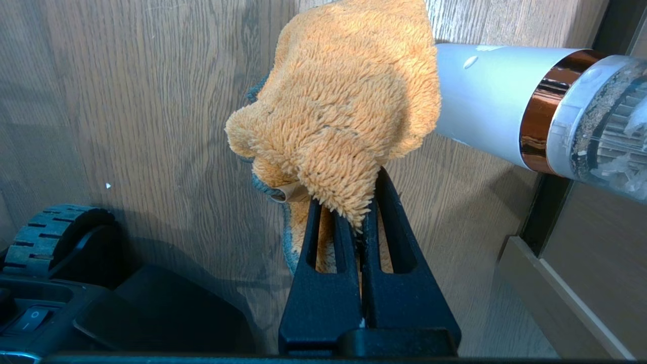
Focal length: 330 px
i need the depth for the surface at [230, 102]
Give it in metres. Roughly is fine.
0.39
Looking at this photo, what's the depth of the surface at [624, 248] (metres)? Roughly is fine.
0.30
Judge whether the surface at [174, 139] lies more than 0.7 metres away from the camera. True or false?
false
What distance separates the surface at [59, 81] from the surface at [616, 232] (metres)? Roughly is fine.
0.63
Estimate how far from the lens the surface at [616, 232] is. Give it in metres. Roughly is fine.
0.31
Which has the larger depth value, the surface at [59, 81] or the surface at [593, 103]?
surface at [59, 81]
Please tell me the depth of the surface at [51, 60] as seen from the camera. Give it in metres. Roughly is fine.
0.38
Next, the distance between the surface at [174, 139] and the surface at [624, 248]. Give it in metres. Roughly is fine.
0.50
